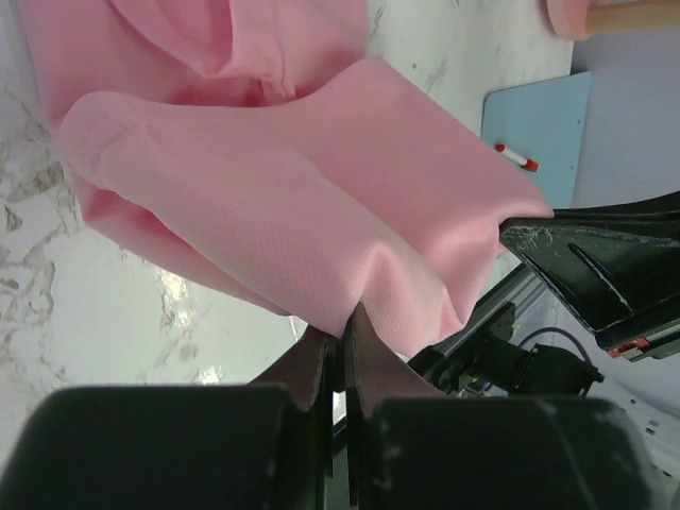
Which has more distance from the camera: the point at (336, 294) or the point at (576, 107)?
The point at (576, 107).
I need the actual distance from the point at (593, 137) to the point at (576, 107), not the on-screen one. Roughly is fine.
69 millimetres.
What depth would a depth sensor at the camera report for the point at (649, 350)? Roughly is fine.
210 millimetres.
Give the depth of the point at (221, 17) relative to the camera. Roughly is fine.
219 millimetres.
